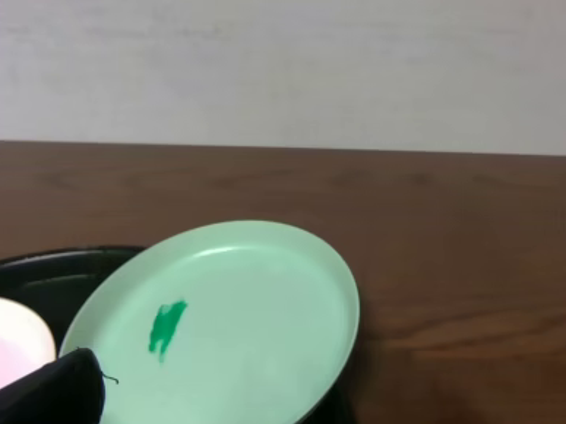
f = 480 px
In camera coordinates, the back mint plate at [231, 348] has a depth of 30.2 centimetres.
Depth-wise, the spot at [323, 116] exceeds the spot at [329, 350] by 30.3 centimetres.
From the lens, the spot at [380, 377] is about 29.4 centimetres away.
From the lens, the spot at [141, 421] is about 27.1 centimetres away.
